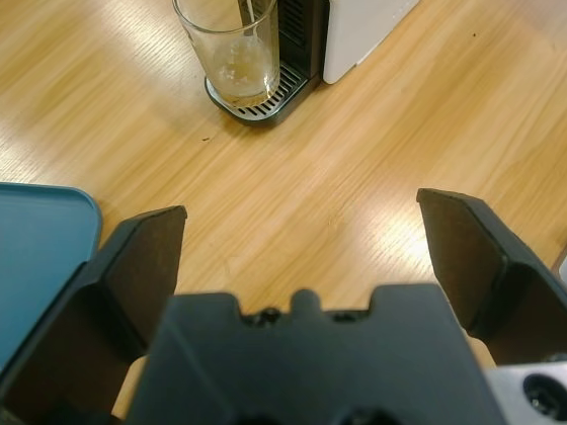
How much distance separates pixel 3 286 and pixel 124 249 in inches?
11.11

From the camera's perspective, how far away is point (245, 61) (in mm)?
237

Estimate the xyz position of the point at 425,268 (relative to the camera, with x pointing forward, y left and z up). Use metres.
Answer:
(0.262, -0.128, -0.051)

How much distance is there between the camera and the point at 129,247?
86mm

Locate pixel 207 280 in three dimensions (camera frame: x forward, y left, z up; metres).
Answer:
(0.269, 0.068, -0.061)

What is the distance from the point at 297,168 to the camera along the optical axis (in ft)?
0.970

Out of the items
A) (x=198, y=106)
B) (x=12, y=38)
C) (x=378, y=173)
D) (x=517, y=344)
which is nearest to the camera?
(x=517, y=344)

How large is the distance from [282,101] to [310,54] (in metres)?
0.046

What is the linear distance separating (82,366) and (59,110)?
0.343 meters

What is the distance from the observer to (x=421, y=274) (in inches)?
10.25

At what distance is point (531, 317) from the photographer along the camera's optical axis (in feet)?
0.218

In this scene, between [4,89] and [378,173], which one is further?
[4,89]

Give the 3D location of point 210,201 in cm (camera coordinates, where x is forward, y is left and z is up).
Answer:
(29.0, 6.9, 1.0)

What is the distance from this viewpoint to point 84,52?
0.345m

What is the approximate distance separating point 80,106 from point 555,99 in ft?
1.630

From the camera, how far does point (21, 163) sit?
0.310 meters

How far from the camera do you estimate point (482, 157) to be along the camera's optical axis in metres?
0.290

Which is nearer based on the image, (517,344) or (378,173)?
(517,344)

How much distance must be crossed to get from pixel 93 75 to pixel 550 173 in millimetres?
478

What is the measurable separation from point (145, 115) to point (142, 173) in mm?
63

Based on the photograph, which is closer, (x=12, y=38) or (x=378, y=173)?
(x=378, y=173)

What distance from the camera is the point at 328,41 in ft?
0.854

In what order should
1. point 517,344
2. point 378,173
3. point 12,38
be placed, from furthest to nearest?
point 12,38 → point 378,173 → point 517,344
